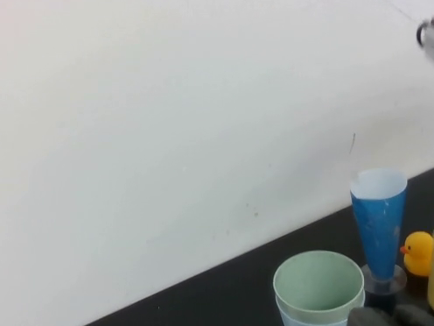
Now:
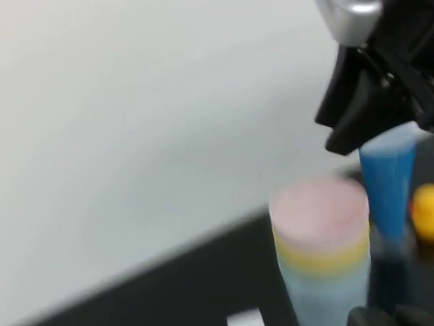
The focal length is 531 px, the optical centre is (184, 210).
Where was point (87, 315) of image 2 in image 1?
out of view
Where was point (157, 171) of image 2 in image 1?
[155, 206]
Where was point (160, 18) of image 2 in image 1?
[161, 62]
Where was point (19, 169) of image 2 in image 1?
[21, 205]
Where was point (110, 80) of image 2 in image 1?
[111, 119]
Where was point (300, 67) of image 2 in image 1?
[295, 106]
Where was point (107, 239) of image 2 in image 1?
[105, 272]
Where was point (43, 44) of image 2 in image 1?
[47, 86]
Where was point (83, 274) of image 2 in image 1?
[81, 306]
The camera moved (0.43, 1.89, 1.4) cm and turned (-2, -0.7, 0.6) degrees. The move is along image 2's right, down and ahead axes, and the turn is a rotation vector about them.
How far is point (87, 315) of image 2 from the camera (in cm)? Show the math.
Match in image 1: out of view, so can't triangulate
Depth ≈ 63.3 cm
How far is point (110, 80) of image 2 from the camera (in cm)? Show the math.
Match in image 1: (111, 119)
Lens distortion: small
Corrected for the turn = (111, 119) rotated by (2, 0.7, -0.6) degrees = (116, 101)
Parallax in y = 101 - 80 = 21 px
Pixels from centre = 101 - 210 = -109 px
Depth = (focal length * move down - pixels from centre * move ahead) / parallax = (531 * 1.89 - (-109) * 1.4) / 21 = (1003.59 - (-152.6)) / 21 = 1156.19 / 21 = 55.1 cm
